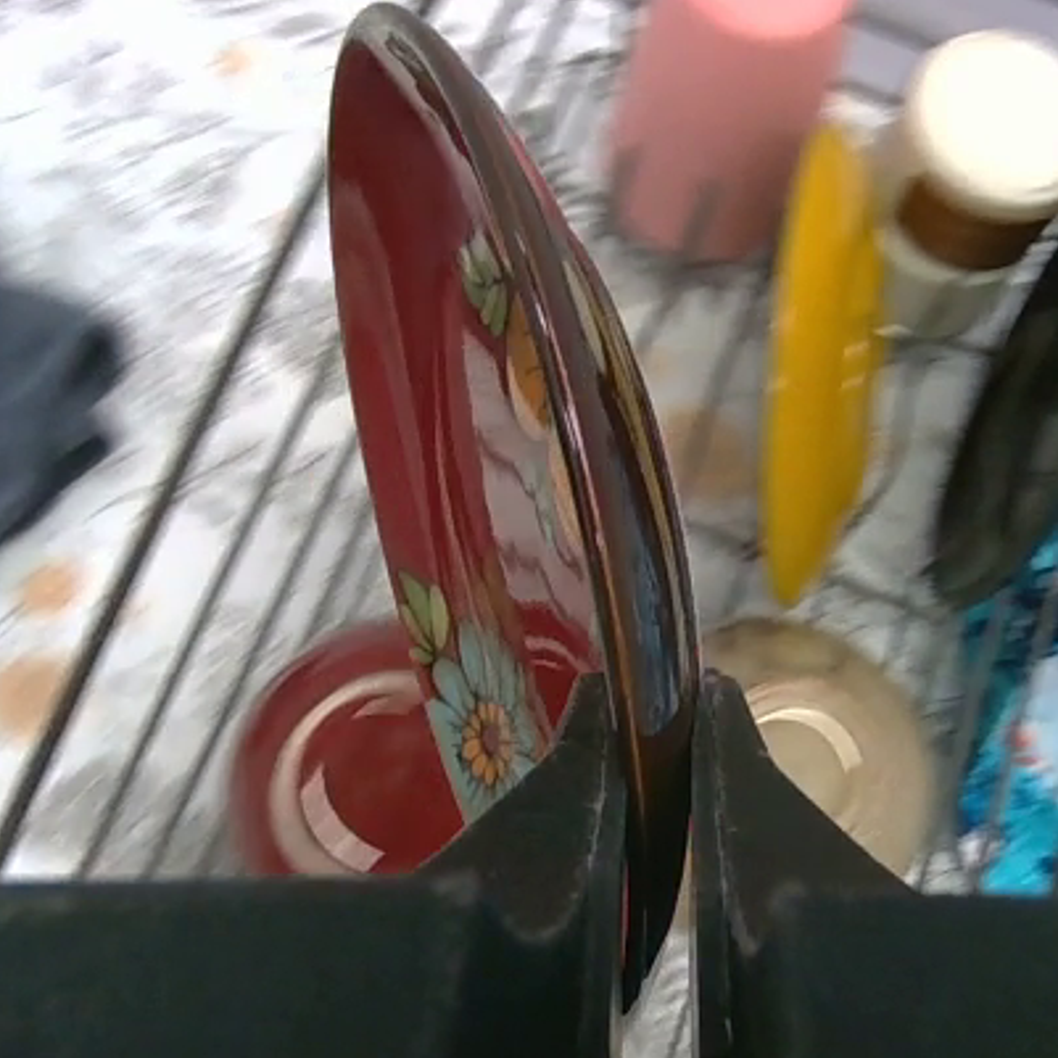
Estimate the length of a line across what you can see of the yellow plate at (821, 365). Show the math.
Physical size ≈ 12.7 cm
Edges: (802, 588), (843, 131)
Size in the image = sqrt((843 - 802)^2 + (588 - 131)^2) = 459 px
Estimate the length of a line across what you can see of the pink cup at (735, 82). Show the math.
Physical size ≈ 6.2 cm
Edges: (636, 46), (820, 113)
Size in the image = sqrt((820 - 636)^2 + (113 - 46)^2) = 196 px
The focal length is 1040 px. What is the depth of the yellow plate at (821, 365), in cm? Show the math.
Distance = focal length * physical size / size in the image = 1040 * 12.7 / 459 = 28.8 cm
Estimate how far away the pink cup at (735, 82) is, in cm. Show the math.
Distance = focal length * physical size / size in the image = 1040 * 6.2 / 196 = 32.9 cm
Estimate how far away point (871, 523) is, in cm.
40.4
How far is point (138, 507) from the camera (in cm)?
37.5
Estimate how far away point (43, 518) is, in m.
0.37
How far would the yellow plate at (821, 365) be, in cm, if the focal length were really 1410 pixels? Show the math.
Distance = focal length * physical size / size in the image = 1410 * 12.7 / 459 = 39.0 cm
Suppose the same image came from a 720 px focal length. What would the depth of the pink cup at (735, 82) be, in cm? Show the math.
Distance = focal length * physical size / size in the image = 720 * 6.2 / 196 = 22.8 cm
